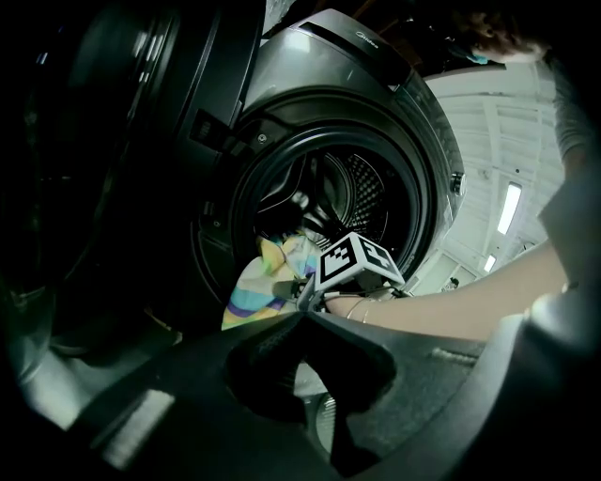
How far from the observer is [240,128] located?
0.470 feet

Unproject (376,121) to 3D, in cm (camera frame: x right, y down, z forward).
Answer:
(11.2, -18.1, 16.0)

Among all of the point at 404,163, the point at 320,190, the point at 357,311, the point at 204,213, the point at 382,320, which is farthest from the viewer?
the point at 320,190

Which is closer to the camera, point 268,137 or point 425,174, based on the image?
point 268,137

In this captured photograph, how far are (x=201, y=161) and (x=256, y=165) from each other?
0.078 meters

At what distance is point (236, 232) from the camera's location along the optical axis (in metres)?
0.205

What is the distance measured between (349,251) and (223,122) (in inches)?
6.97

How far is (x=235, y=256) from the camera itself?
21.8 centimetres

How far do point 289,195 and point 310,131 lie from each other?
0.429 m

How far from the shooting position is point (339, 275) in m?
0.137

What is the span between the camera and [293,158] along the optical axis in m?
0.176

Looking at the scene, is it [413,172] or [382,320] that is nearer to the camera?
[382,320]

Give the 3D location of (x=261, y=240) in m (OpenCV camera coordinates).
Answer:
(-0.071, -0.004, 0.245)

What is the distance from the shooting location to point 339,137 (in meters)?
0.168

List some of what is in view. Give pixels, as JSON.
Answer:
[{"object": "washing machine", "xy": [376, 76]}]

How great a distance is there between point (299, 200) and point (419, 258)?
1.724 ft

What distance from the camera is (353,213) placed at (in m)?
0.648

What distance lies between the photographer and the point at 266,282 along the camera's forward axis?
0.785 ft
